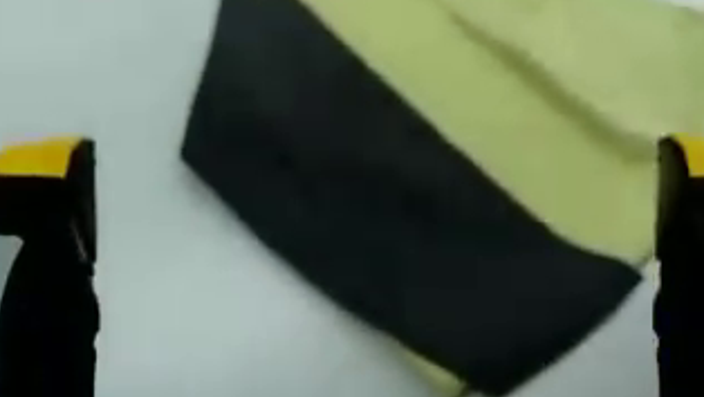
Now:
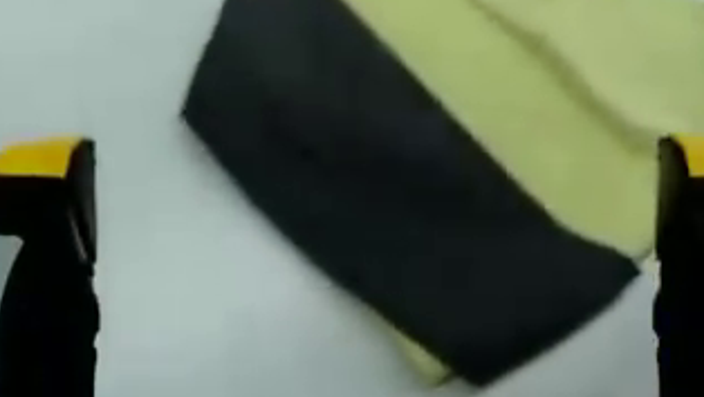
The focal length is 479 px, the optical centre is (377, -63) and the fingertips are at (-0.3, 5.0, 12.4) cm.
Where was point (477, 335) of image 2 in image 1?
[483, 347]
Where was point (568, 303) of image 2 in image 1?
[569, 309]
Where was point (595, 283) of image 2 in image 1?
[595, 287]
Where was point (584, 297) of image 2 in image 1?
[585, 303]
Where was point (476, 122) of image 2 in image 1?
[467, 138]
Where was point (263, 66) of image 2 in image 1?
[255, 96]
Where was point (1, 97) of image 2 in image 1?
[3, 112]
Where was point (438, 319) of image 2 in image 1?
[441, 330]
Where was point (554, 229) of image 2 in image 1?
[553, 241]
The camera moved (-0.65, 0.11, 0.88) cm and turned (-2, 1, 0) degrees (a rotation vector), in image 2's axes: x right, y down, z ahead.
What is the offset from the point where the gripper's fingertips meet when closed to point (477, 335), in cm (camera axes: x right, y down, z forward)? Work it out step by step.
Match in image 1: (483, 347)
Lens distortion: too large to triangulate
Estimated depth: about 14.9 cm
Right of the camera: about 4.3 cm
Down from the camera: about 17.2 cm
Offset = (right, down, depth) - fingertips = (4.3, 17.2, 14.9) - (-0.3, 5.0, 12.4) = (4.6, 12.2, 2.5) cm
Is that point where the fingertips would close? no
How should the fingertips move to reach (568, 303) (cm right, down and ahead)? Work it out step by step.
Match in image 1: (569, 309)
Lens distortion: too large to triangulate
Estimated depth: about 15.9 cm
Right of the camera: about 8.8 cm
Down from the camera: about 16.9 cm
Offset = (right, down, depth) - fingertips = (8.8, 16.9, 15.9) - (-0.3, 5.0, 12.4) = (9.1, 11.9, 3.5) cm
Is that point where the fingertips would close? no
